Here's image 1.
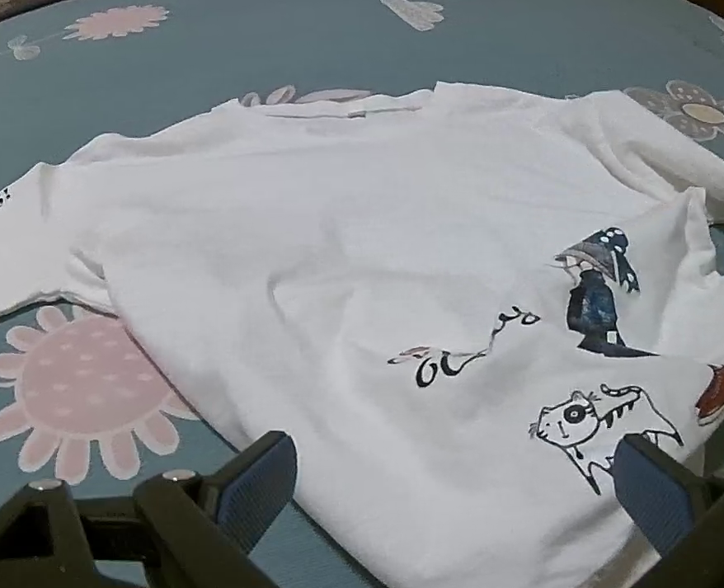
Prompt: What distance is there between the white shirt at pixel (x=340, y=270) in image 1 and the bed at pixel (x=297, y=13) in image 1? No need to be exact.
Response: 51 cm

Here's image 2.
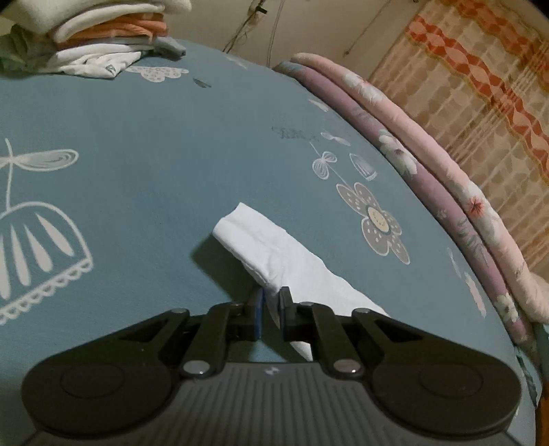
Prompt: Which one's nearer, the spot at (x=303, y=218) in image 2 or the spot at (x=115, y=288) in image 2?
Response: the spot at (x=115, y=288) in image 2

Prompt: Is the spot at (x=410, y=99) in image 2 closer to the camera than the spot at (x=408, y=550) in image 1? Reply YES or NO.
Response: NO

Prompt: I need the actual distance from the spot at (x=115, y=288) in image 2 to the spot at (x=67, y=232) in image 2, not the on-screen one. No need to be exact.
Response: 5 cm

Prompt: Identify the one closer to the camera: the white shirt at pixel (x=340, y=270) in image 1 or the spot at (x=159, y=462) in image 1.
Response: the spot at (x=159, y=462) in image 1

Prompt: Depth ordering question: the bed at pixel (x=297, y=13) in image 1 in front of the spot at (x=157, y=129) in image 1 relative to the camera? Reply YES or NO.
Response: NO

